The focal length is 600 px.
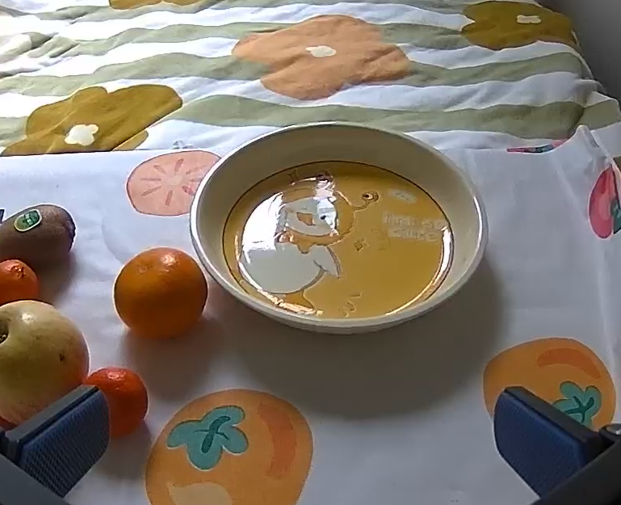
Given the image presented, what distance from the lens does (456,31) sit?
1032 millimetres

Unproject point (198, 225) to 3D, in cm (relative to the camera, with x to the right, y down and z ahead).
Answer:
(-7.3, -1.8, 38.9)

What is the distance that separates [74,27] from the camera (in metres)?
1.088

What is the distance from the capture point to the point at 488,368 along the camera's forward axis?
354mm

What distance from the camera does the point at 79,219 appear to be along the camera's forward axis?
17.53 inches

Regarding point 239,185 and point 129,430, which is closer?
point 129,430

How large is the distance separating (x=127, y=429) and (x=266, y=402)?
0.081 meters

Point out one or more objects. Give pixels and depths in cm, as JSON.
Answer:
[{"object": "printed cloth", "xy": [371, 384], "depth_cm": 34.8}, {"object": "kiwi", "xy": [33, 236], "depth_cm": 38.8}, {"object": "big apple", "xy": [29, 357], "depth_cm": 29.5}, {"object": "bowl", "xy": [472, 230], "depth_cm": 39.7}]

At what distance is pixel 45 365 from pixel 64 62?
0.875 metres

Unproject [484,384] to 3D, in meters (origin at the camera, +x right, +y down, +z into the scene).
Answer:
(0.105, 0.079, 0.346)

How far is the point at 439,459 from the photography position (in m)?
0.314

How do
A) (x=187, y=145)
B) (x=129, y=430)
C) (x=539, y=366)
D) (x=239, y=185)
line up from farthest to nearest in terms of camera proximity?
(x=187, y=145), (x=239, y=185), (x=539, y=366), (x=129, y=430)

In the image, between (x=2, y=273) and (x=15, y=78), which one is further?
(x=15, y=78)

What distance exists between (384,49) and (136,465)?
2.769 ft

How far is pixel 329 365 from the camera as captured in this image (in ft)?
1.171

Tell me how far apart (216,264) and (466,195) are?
180 millimetres

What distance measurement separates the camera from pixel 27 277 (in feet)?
1.225

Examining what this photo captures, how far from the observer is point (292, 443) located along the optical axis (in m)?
0.321
